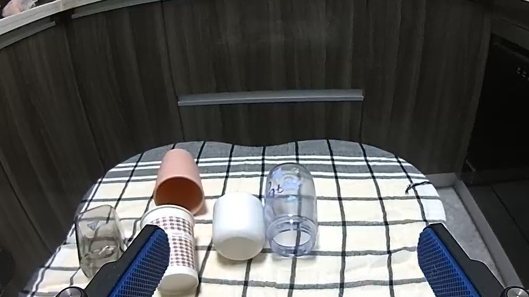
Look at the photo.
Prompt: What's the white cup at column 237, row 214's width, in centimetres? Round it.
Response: 6 centimetres

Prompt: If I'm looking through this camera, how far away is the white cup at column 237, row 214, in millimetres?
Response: 375 millimetres

